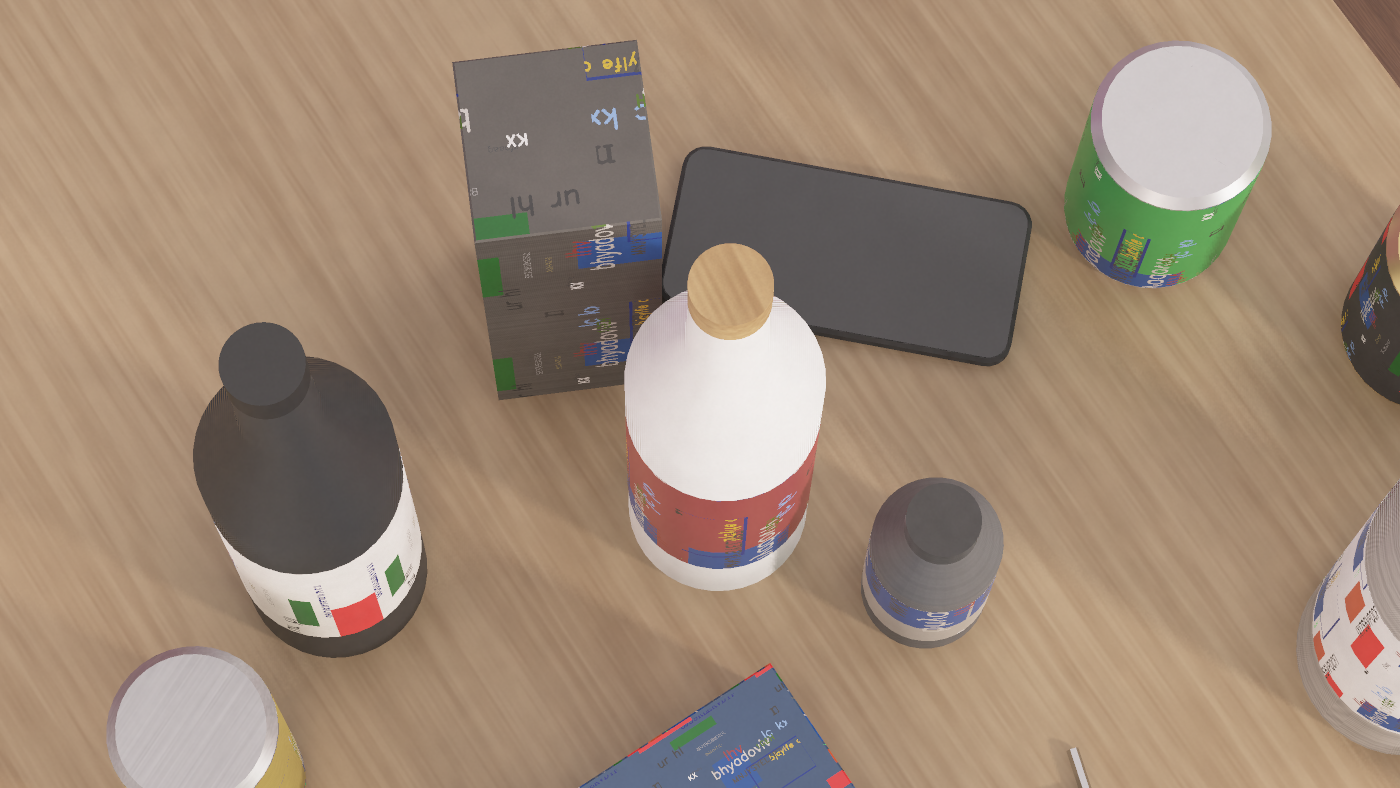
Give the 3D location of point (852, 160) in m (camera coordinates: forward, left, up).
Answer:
(1.582, -0.067, 0.102)

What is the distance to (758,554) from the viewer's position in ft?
4.85

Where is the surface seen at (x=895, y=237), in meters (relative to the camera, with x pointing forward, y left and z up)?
(1.563, -0.085, 0.068)

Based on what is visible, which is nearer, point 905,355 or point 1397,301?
point 1397,301

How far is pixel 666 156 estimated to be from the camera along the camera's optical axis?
62.25 inches

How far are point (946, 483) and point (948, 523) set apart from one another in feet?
0.05

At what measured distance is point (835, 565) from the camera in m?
1.53

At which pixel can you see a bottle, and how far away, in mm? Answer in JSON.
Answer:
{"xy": [310, 495], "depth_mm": 1315}

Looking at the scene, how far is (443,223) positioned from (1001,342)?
9.74 inches

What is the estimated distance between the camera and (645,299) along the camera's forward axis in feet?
4.73

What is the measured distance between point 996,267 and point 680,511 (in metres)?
0.22

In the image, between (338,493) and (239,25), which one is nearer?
(338,493)

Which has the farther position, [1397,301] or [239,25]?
[239,25]

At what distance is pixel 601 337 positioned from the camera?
4.861 feet

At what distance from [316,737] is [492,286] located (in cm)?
22.8

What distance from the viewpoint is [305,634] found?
1.48m

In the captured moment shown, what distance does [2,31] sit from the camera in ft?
5.23

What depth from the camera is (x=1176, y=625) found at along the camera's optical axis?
5.001ft
